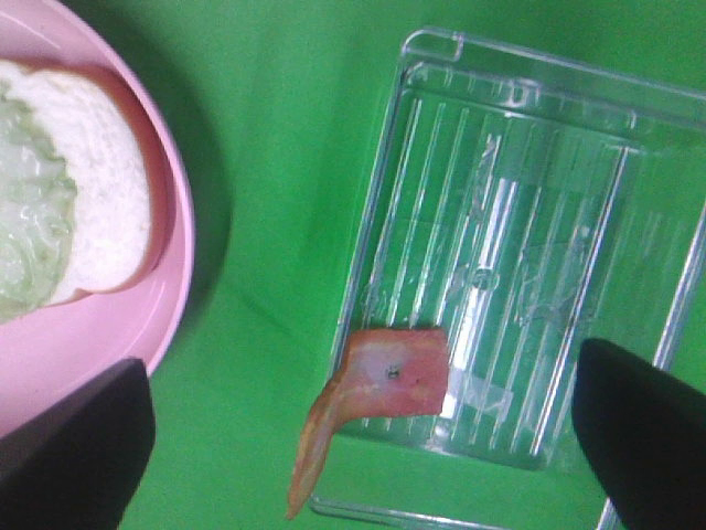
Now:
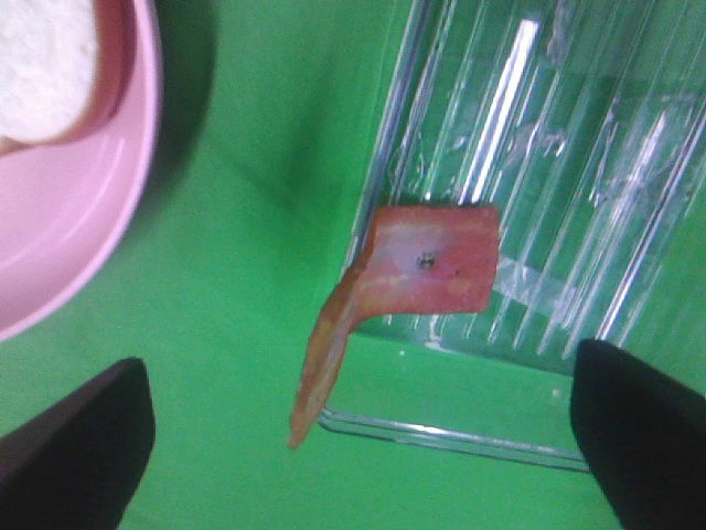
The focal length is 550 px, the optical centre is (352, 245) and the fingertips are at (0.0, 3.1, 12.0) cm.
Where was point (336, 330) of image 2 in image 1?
[320, 428]
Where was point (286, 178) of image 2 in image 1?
[283, 310]
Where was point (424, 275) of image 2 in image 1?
[391, 384]
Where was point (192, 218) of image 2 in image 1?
[210, 342]
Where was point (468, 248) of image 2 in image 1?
[424, 362]
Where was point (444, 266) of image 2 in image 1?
[406, 377]
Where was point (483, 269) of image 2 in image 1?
[437, 379]
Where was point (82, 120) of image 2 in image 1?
[136, 274]
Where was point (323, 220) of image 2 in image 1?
[312, 343]
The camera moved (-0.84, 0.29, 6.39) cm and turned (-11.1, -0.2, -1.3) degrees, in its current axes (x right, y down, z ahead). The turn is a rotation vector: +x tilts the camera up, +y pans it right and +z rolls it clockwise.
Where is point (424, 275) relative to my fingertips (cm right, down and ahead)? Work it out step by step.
Same point in image 1: (391, 384)
Lens distortion: small
Corrected for the turn = (391, 384) rotated by (11.1, 0.2, 1.3) degrees = (390, 275)
Shift in x = 390 - 424 = -34 px
Pixels from centre = 390 - 352 = 38 px
Depth = (focal length * move right - pixels from centre * move ahead) / shift = (550 * (-0.84) - 38 * 6.39) / (-34) = (-462 - 242.82) / (-34) = -704.82 / (-34) = 20.7 cm
Right of the camera = (x - centre x) * depth / focal length = (424 - 352) * 20.7 / 550 = 2.7 cm
Down from the camera = (y - centre y) * depth / focal length = (275 - 245) * 20.7 / 550 = 1.1 cm
From the fingertips = (right, down, depth) - fingertips = (2.7, 1.1, 20.7) - (0.0, 3.1, 12.0) = (2.7, -2.0, 8.7) cm
Between the fingers? no
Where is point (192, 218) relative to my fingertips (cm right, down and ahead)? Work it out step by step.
Same point in image 1: (210, 342)
Lens distortion: small
Corrected for the turn = (210, 342) rotated by (11.1, 0.2, 1.3) degrees = (213, 231)
Shift in x = 213 - 192 = 21 px
Pixels from centre = 213 - 352 = -139 px
Depth = (focal length * move right - pixels from centre * move ahead) / shift = (550 * (-0.84) - (-139) * 6.39) / 21 = (-462 - (-888.21)) / 21 = 426.21 / 21 = 20.3 cm
Right of the camera = (x - centre x) * depth / focal length = (192 - 352) * 20.3 / 550 = -5.9 cm
Down from the camera = (y - centre y) * depth / focal length = (218 - 245) * 20.3 / 550 = -1.0 cm
From the fingertips = (right, down, depth) - fingertips = (-5.9, -1.0, 20.3) - (0.0, 3.1, 12.0) = (-5.9, -4.1, 8.3) cm
Between the fingers? no
